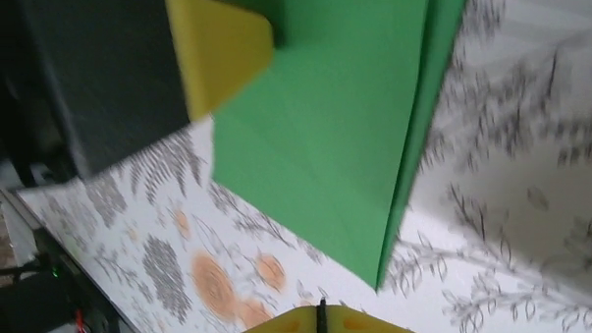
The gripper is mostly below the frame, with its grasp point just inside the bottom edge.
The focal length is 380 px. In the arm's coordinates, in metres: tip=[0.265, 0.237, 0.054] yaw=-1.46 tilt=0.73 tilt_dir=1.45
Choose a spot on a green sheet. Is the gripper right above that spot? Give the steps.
Green sheet: pixel (319, 147)
Where the gripper would land: (408, 256)
Offset right in the picture ≈ -0.036 m
Offset up in the picture ≈ 0.032 m
Picture right, in the arm's axes = (cos(yaw), sin(yaw)) = (cos(-1.46), sin(-1.46)) = (0.111, -0.994)
Picture up, in the arm's axes = (-sin(yaw), cos(yaw)) = (0.994, 0.111)
Move = offset right * picture right + offset up * picture up = -0.036 * (0.111, -0.994) + 0.032 * (0.994, 0.111) = (0.028, 0.039) m
New position = tip + move = (0.265, 0.237) + (0.028, 0.039) = (0.293, 0.276) m
Length of the move = sqrt(0.028^2 + 0.039^2) = 0.048 m
Lined up (within 0.02 m)? 0.048 >= 0.02, so no
